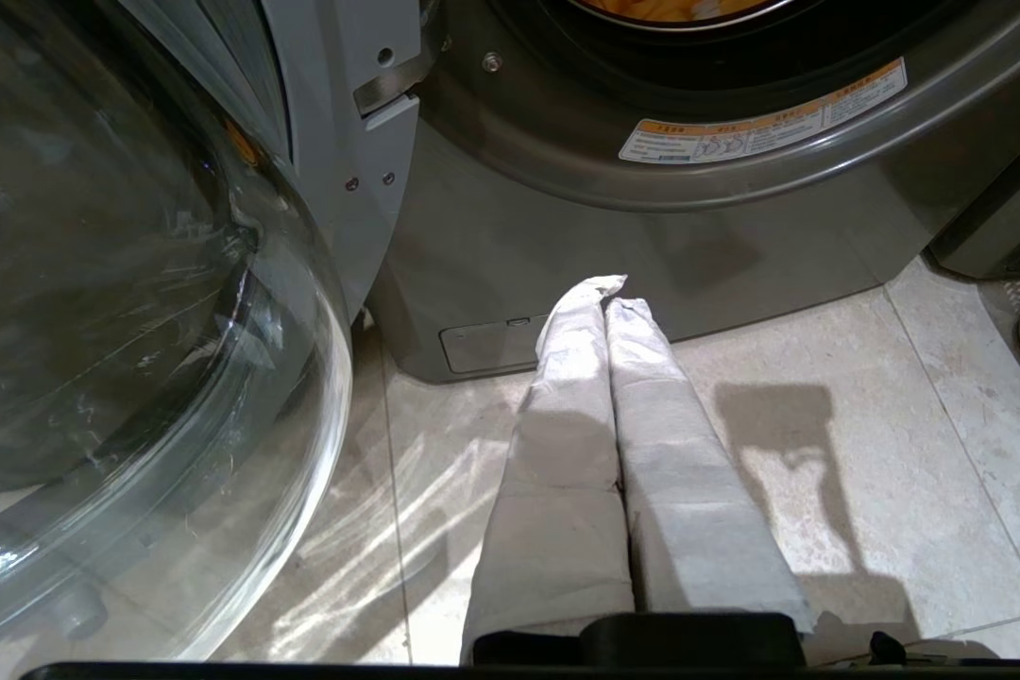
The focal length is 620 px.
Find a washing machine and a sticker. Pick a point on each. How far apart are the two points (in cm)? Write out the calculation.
Washing machine: pixel (737, 154), depth ≈ 51.8 cm
Sticker: pixel (665, 143), depth ≈ 48.2 cm
Gap in the image plane ≈ 6.7 cm
Depth gap = 51.8 − 48.2 = 3.6 cm
Total distance = √(gap in the image plane² + depth gap²) = √(6.7² + 3.6²) = 7.6 cm
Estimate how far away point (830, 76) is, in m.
0.476
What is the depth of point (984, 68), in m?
0.473
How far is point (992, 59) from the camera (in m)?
0.468
